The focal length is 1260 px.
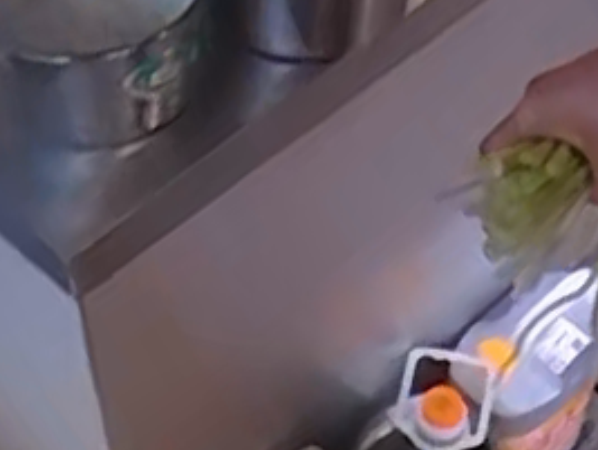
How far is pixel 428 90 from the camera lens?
4.367 ft

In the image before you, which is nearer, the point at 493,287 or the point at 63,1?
the point at 63,1

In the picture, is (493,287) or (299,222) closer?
(299,222)

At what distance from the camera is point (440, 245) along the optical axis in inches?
54.52

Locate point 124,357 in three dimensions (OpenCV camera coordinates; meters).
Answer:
(-0.165, 0.124, 1.179)

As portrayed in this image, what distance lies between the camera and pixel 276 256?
127.5cm

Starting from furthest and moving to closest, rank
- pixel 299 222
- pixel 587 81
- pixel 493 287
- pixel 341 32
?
pixel 493 287
pixel 299 222
pixel 341 32
pixel 587 81

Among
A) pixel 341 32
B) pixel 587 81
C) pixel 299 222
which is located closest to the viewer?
pixel 587 81

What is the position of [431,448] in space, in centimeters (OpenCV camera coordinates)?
(13.6, 23.0, 128.5)

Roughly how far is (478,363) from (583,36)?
1.223 ft

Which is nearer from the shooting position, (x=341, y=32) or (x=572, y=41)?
(x=341, y=32)

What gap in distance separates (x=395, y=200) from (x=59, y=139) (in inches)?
21.64

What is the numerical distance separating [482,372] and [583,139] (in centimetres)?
67.2

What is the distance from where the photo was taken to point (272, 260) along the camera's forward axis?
50.13 inches

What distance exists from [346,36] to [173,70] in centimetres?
13.7

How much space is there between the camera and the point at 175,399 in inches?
48.17

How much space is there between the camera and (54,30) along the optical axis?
923mm

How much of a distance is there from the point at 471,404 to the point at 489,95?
33.2 centimetres

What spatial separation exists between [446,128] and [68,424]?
0.531 metres

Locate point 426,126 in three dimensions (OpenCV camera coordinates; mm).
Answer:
(134, -103, 1343)

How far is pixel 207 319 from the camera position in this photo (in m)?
1.237

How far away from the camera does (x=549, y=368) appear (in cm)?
141.3

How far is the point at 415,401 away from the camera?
1328 mm
